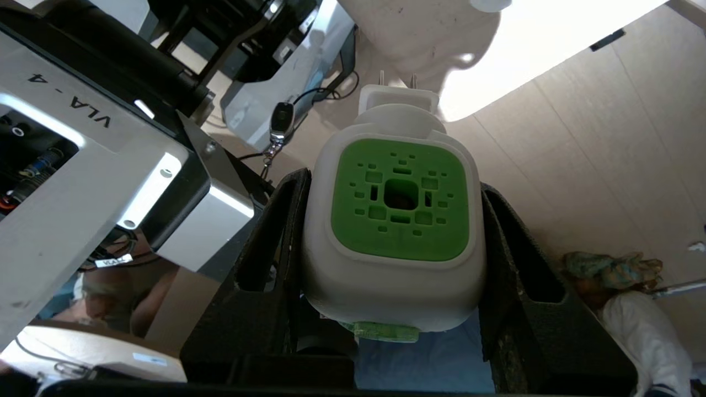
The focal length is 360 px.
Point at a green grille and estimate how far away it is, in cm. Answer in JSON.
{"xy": [400, 196], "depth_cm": 10.9}
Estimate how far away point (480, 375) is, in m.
1.228
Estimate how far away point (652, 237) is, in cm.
144.8
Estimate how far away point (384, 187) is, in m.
0.103
